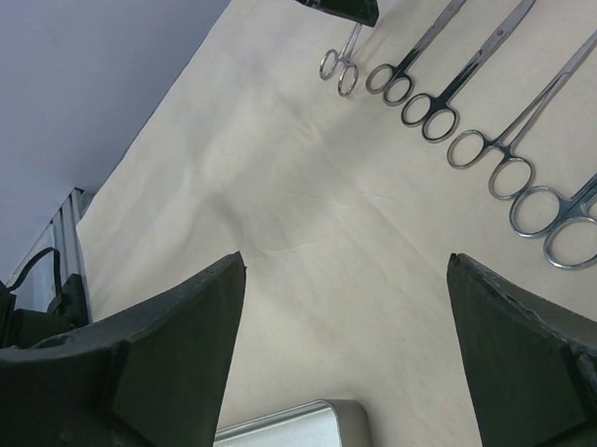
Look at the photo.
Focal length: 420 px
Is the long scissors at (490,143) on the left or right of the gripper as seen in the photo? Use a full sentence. For alignment with the long scissors at (490,143), the direction of travel is right.
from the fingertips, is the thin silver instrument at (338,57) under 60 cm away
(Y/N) Y
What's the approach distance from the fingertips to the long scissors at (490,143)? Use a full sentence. Ignoring sideways offset, the long scissors at (490,143) are ahead of the fingertips along the tool axis by 12.1 cm.
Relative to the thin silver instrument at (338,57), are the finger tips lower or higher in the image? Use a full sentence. In the image, the finger tips appear lower than the thin silver instrument at (338,57).
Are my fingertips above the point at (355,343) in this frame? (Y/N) Y.
